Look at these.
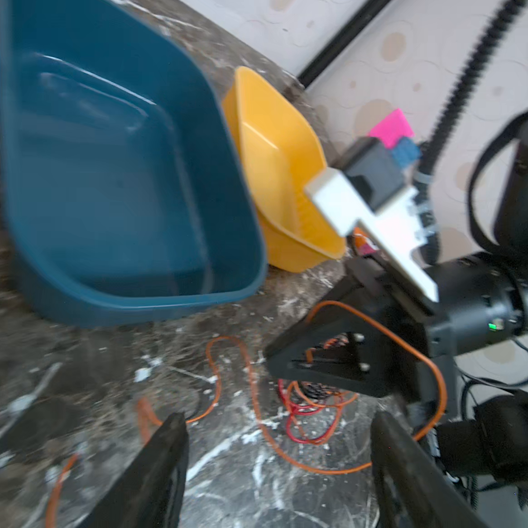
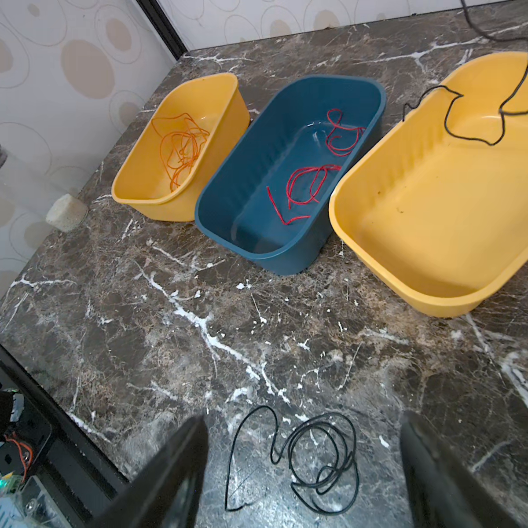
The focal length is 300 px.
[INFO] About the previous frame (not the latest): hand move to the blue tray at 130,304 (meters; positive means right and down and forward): [-0.072, -0.001, 0.063]
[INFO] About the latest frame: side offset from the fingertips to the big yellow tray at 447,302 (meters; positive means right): 0.103
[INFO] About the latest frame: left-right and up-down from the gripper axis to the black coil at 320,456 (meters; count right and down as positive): [0.016, 0.165]
